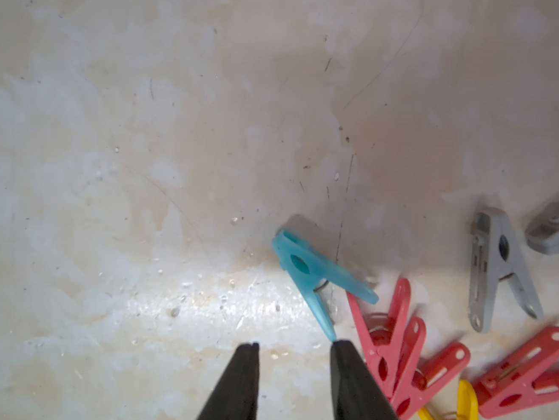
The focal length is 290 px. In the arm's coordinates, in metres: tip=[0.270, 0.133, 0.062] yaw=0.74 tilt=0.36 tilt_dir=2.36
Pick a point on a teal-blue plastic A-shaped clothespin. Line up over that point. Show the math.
Teal-blue plastic A-shaped clothespin: pixel (307, 266)
Going straight down, the gripper lands at: (302, 305)
Offset right in the picture ~ 0.001 m
Offset up in the picture ~ 0.019 m
Picture right, in the arm's axes = (cos(yaw), sin(yaw)) = (cos(0.74), sin(0.74)) = (0.738, 0.674)
Picture up, in the arm's axes = (-sin(yaw), cos(yaw)) = (-0.674, 0.738)
Move = offset right * picture right + offset up * picture up = 0.001 * (0.738, 0.674) + 0.019 * (-0.674, 0.738) = (-0.012, 0.015) m
Goal = tip + move = (0.270, 0.133) + (-0.012, 0.015) = (0.258, 0.148) m
Length of the move = sqrt((-0.012)**2 + 0.015**2) = 0.019 m
Lined up to begin with (within 0.02 m)? 0.019 < 0.02, so yes
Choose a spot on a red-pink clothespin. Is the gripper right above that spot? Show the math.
Red-pink clothespin: pixel (517, 386)
Going straight down, the gripper lands at: (302, 305)
Offset right in the picture ~ 0.106 m
Offset up in the picture ~ -0.038 m
Picture right, in the arm's axes = (cos(yaw), sin(yaw)) = (cos(0.74), sin(0.74)) = (0.738, 0.674)
Picture up, in the arm's axes = (-sin(yaw), cos(yaw)) = (-0.674, 0.738)
Move = offset right * picture right + offset up * picture up = 0.106 * (0.738, 0.674) + (-0.038) * (-0.674, 0.738) = (0.104, 0.043) m
Goal = tip + move = (0.270, 0.133) + (0.104, 0.043) = (0.374, 0.176) m
Length of the move = sqrt(0.104**2 + 0.043**2) = 0.113 m
Lined up (within 0.02 m)? 0.113 >= 0.02, so no
